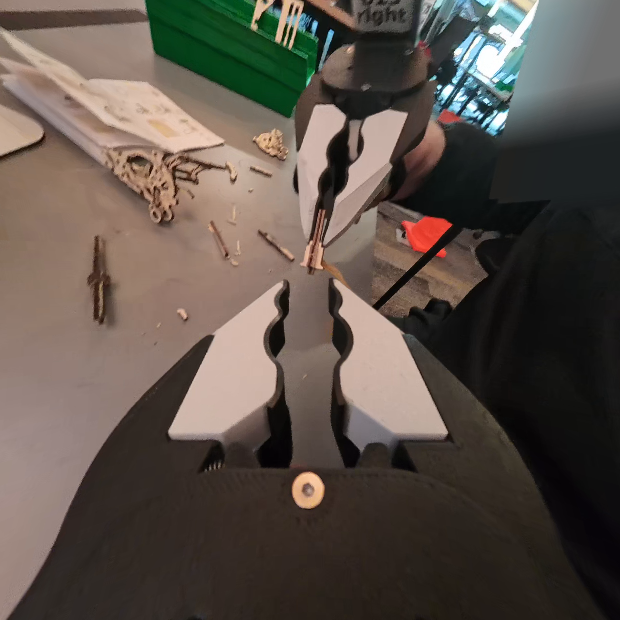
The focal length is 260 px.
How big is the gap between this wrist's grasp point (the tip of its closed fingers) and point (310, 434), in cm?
12.6

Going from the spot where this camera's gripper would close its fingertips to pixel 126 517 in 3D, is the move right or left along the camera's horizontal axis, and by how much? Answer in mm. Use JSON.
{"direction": "left", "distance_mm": 35}

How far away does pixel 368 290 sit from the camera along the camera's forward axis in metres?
0.329

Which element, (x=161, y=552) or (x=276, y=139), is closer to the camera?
(x=161, y=552)

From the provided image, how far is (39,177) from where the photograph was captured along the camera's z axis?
244mm

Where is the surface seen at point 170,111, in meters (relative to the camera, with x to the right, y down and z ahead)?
(-0.206, -0.291, 0.382)

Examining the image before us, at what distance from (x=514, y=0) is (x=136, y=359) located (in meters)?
6.854

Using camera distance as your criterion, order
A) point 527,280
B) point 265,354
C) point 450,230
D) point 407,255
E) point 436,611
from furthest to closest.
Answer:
point 407,255, point 450,230, point 527,280, point 265,354, point 436,611

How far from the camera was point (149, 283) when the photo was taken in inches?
8.90

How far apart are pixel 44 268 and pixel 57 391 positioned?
0.336 ft

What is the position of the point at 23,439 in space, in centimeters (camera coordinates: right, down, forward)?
(-16.1, 7.3, 14.6)

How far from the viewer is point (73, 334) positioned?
0.184 m

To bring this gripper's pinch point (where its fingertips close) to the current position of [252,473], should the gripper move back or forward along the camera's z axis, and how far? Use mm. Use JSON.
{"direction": "back", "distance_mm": 100}

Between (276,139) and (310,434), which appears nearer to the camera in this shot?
(310,434)

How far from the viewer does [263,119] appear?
48.9 cm

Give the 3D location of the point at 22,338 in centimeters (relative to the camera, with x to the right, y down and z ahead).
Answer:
(-19.0, 1.9, 17.2)

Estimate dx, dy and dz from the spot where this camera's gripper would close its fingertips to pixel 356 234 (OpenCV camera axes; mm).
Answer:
(69, -98, 238)

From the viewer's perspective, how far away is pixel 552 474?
17.4 cm

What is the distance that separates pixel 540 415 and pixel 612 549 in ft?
0.238

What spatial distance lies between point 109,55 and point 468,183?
576mm

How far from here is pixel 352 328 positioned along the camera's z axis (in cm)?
9.6

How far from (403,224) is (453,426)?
205.5 centimetres

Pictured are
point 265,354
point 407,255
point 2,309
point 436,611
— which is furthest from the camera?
point 407,255

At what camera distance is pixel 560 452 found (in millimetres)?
168

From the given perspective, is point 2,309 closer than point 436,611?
No

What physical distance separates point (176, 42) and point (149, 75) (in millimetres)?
98

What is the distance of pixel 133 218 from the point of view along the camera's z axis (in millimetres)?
257
